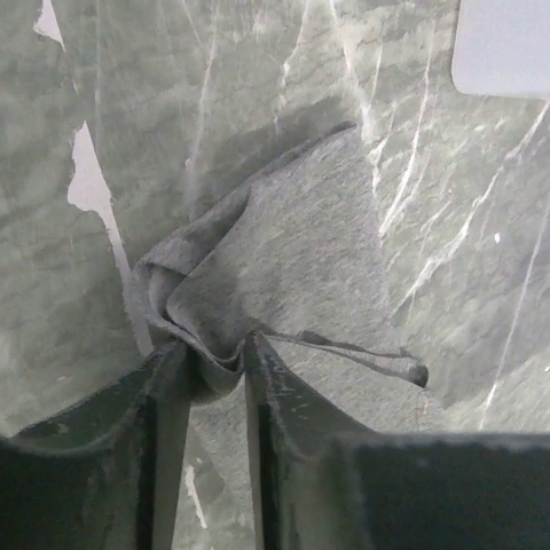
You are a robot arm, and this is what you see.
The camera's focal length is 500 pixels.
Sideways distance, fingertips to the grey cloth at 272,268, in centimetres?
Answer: right by 1.7 cm
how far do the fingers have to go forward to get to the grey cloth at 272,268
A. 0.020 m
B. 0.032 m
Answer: A
